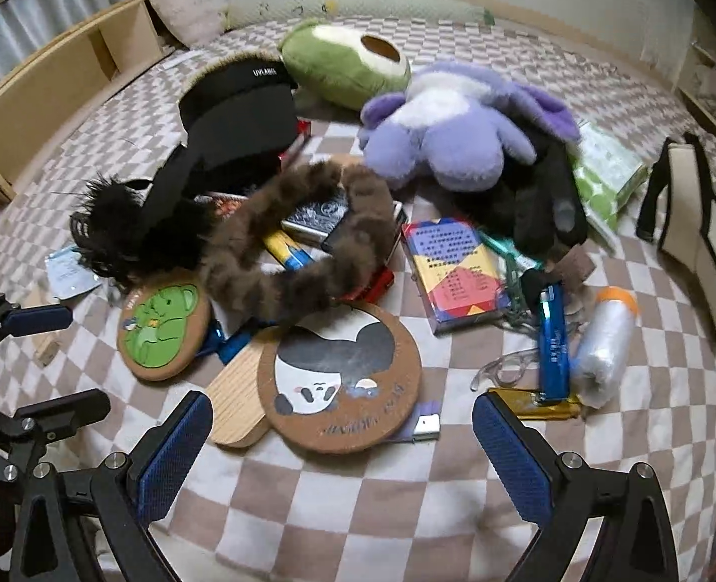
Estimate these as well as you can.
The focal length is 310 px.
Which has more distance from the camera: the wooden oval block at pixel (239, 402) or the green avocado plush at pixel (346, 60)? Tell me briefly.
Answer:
The green avocado plush, I'd say.
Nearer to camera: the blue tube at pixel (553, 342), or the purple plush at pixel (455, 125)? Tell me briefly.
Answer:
Looks like the blue tube.
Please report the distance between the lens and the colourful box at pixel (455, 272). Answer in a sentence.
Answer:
I'd say 8.5 inches.
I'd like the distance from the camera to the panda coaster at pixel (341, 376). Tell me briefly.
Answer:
Maybe 6.7 inches.
